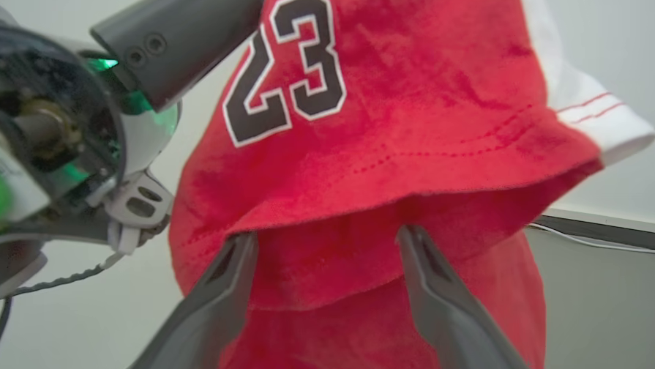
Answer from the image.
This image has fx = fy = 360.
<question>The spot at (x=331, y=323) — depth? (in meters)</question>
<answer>0.125</answer>
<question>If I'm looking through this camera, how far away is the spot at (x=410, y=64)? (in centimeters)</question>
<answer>10.9</answer>
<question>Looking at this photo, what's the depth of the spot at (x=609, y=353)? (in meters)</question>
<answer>0.565</answer>
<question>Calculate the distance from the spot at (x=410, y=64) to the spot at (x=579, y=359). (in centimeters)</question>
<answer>68.0</answer>
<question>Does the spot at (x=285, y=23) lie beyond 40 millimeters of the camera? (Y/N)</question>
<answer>Y</answer>
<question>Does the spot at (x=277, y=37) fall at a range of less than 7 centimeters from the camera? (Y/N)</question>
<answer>N</answer>
